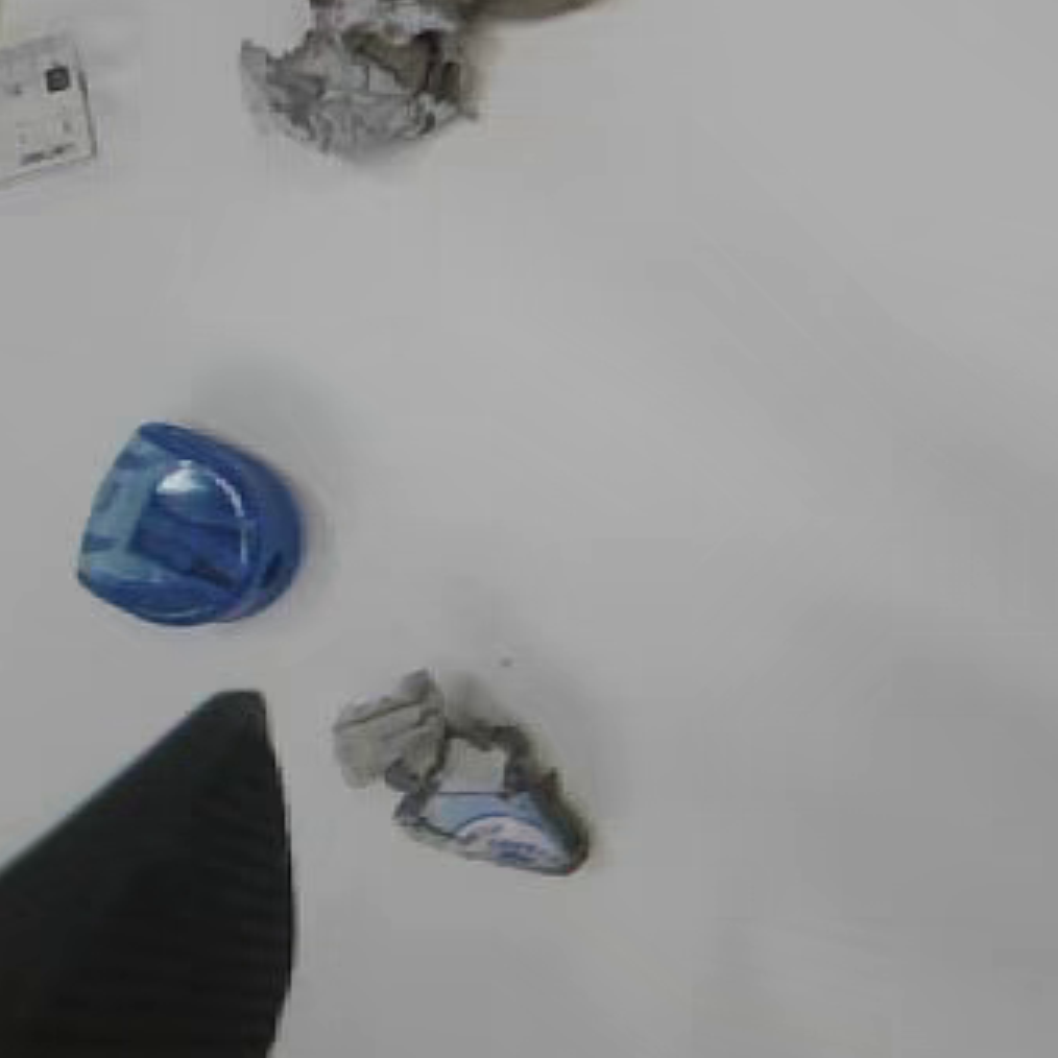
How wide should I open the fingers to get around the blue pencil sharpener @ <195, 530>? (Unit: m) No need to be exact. 0.04 m
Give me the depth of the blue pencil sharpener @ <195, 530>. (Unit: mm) 304 mm
